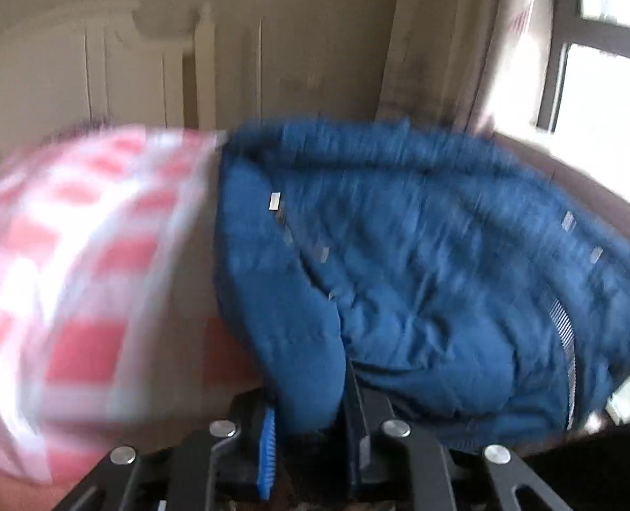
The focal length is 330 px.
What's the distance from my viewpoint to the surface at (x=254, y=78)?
1134 millimeters.
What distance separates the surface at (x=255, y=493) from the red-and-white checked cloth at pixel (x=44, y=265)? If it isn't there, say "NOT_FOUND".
About 270 millimeters apart.
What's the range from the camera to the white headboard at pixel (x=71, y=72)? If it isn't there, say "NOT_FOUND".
Roughly 871 millimeters.
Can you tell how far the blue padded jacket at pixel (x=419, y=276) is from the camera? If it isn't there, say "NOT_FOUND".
220 millimeters.
